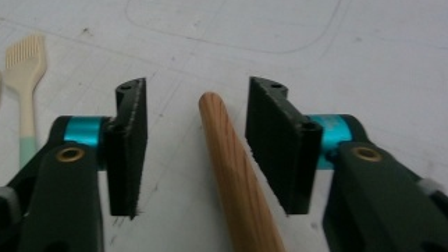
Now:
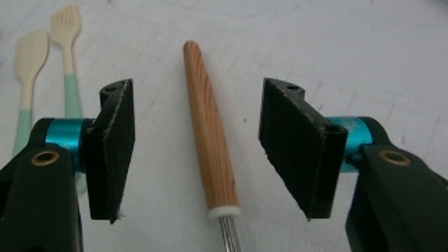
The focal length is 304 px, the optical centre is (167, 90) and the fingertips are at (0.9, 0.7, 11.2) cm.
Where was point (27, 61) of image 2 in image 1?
out of view
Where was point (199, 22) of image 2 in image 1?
[215, 61]
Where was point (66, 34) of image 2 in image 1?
[25, 75]
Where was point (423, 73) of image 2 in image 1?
out of view
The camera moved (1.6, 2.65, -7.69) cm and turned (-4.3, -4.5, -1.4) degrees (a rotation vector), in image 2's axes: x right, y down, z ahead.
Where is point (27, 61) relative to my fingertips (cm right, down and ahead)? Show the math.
In image 1: out of view, so can't triangulate
Depth ≈ 30.2 cm
Right of the camera ≈ -14.1 cm
Down from the camera ≈ -2.9 cm
From the fingertips = (right, down, depth) - fingertips = (-14.1, -2.9, 30.2) - (0.9, 0.7, 11.2) = (-15.0, -3.6, 19.0) cm
Is that point where the fingertips would close? no
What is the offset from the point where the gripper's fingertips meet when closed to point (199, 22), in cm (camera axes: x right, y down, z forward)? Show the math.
In image 1: (215, 61)
Lens distortion: small
Without the rotation = (215, 61) rotated by (4.3, 4.5, 1.4) degrees = (241, 39)
Parallax in x = 241 - 199 = 42 px
Pixels from centre = 241 - 167 = 74 px
Depth = (focal length · move right - pixels from centre · move ahead) / parallax = (304 · 1.6 - 74 · (-7.69)) / 42 = (486.4 - (-569.06)) / 42 = 1055.46 / 42 = 25.1 cm
Right of the camera = (x - centre x) · depth / focal length = (199 - 167) · 25.1 / 304 = 2.6 cm
Down from the camera = (y - centre y) · depth / focal length = (22 - 90) · 25.1 / 304 = -5.6 cm
From the fingertips = (right, down, depth) - fingertips = (2.6, -5.6, 25.1) - (0.9, 0.7, 11.2) = (1.7, -6.3, 13.9) cm
Is that point where the fingertips would close? no
